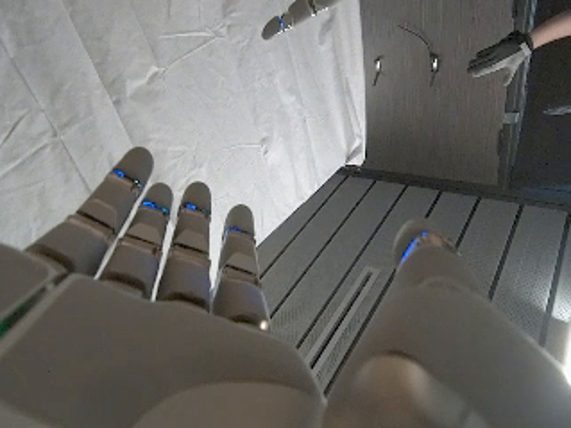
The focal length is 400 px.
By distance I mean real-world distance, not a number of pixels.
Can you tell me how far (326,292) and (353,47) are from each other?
1.057 metres

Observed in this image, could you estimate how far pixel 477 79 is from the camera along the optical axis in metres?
1.953

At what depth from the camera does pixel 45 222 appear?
2.097 feet

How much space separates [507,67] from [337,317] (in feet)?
3.883

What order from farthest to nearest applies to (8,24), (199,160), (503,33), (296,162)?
(503,33)
(296,162)
(199,160)
(8,24)

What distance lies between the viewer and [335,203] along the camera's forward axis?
2.435 m

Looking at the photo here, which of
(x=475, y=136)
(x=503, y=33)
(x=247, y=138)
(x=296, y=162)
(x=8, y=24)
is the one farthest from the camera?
(x=475, y=136)

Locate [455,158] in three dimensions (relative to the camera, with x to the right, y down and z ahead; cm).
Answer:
(92.1, -28.6, 228.1)

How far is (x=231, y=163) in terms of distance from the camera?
0.964m

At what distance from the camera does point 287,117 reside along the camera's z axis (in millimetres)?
1096

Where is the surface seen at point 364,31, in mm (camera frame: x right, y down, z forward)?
(390, -863, 2051)

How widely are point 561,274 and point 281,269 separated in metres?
1.227

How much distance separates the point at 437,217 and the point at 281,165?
140.1cm

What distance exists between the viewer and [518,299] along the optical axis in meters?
1.777

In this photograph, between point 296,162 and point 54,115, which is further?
point 296,162

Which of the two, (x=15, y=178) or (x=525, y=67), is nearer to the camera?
(x=15, y=178)

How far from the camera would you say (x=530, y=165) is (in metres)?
2.114

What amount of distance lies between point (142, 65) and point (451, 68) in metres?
1.679

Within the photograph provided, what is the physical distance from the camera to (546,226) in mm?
2078

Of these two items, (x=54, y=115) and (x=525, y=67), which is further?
(x=525, y=67)

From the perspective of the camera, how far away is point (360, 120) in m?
1.405

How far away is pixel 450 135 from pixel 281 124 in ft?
4.706

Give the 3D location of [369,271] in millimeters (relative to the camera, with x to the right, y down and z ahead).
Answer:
(401, 257, 2002)
